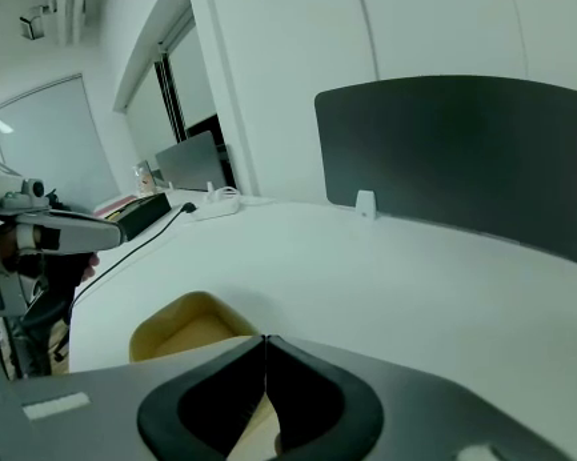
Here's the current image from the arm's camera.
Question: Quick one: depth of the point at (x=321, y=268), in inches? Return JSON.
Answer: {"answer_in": 12.0}

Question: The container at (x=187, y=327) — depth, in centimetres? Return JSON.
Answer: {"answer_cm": 22.2}

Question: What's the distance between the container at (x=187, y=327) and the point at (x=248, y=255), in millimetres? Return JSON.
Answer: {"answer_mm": 175}

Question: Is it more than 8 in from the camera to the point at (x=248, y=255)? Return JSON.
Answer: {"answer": true}

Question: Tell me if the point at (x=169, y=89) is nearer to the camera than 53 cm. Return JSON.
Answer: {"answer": false}

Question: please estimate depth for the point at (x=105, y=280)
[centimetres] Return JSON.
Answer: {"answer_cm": 35.9}

